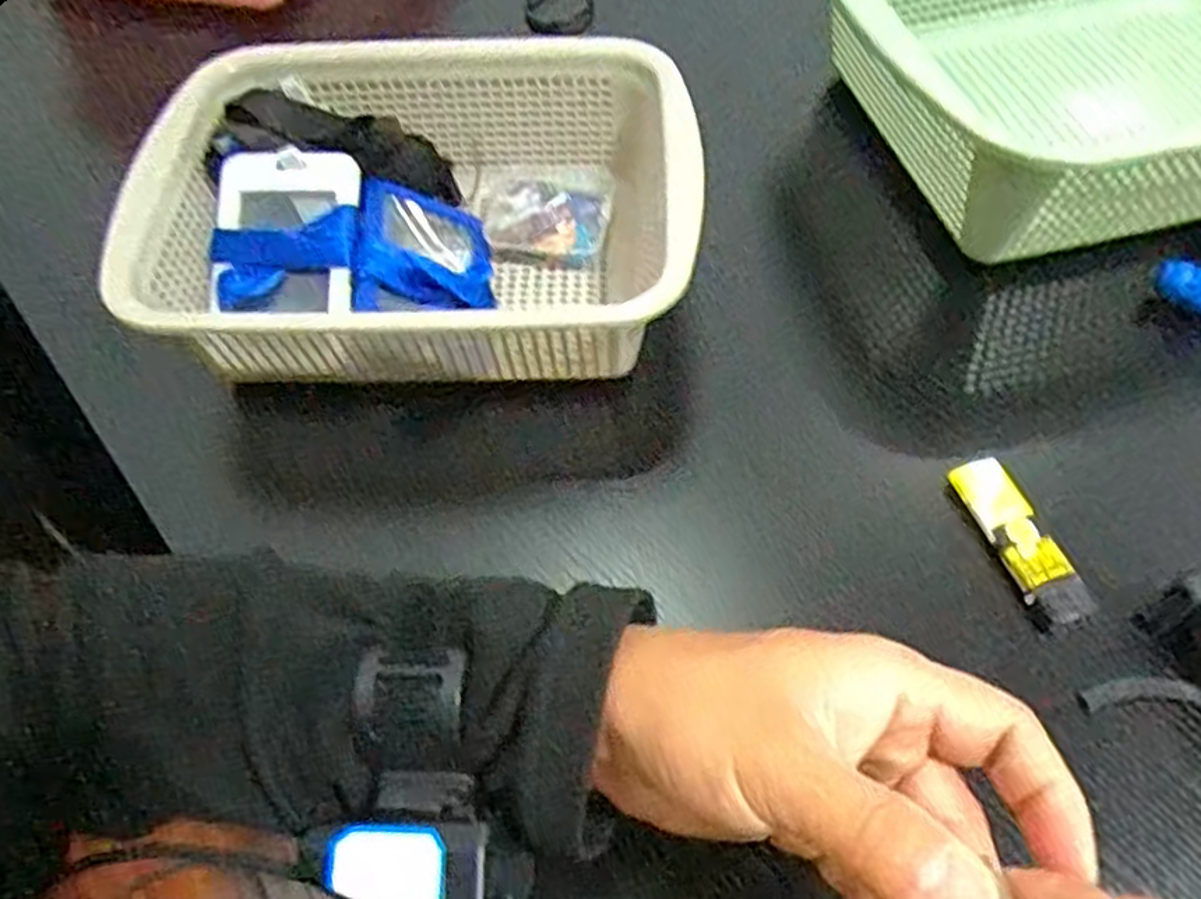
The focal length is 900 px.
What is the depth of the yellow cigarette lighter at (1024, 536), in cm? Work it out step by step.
Opposite edges: (971, 460), (1073, 624)
True size ≈ 8.2 cm
Size in the image = sqrt((1073 - 971)^2 + (624 - 460)^2) = 193 px
Distance = focal length * true size / size in the image = 900 * 8.2 / 193 = 38.2 cm
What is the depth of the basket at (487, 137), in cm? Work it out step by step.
Opposite edges: (108, 220), (704, 209)
True size ≈ 30.3 cm
Size in the image = sqrt((704 - 108)^2 + (220 - 209)^2) = 596 px
Distance = focal length * true size / size in the image = 900 * 30.3 / 596 = 45.8 cm
